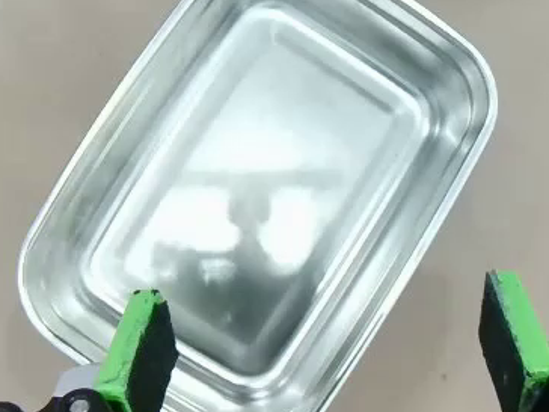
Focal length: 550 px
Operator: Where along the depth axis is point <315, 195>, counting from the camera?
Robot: 9.9 in.
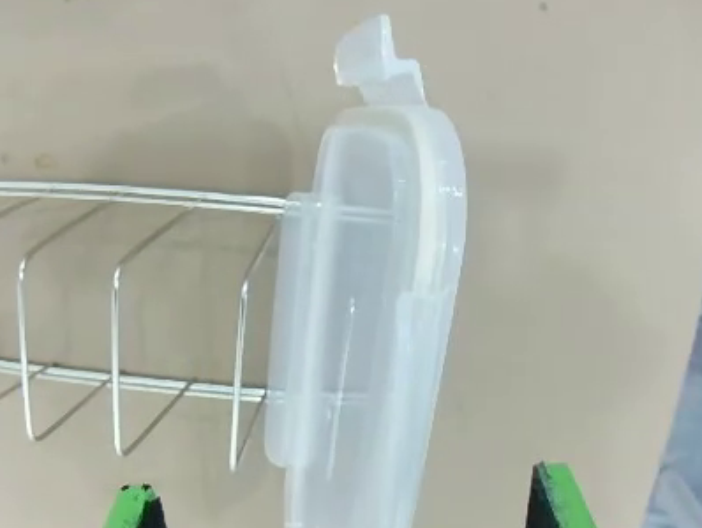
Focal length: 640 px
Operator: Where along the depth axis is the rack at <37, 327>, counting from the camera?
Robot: 11.5 in.
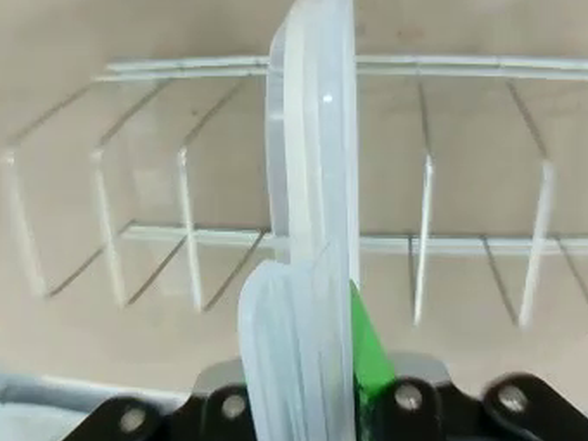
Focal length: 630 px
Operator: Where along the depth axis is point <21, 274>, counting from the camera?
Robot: 14.5 in.
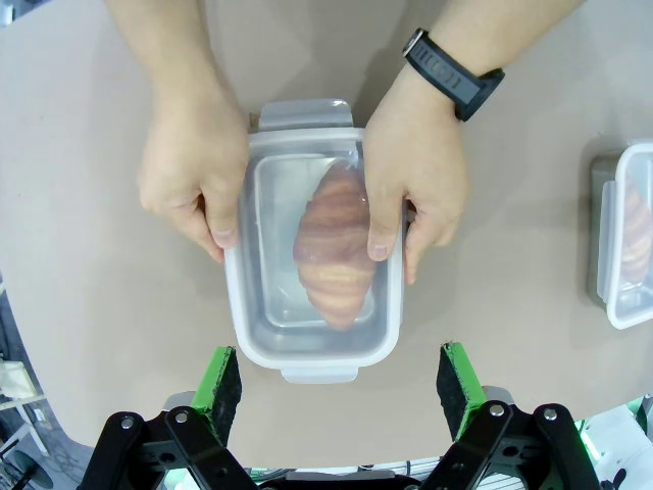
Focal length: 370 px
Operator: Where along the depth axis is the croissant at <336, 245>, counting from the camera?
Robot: 11.1 in.
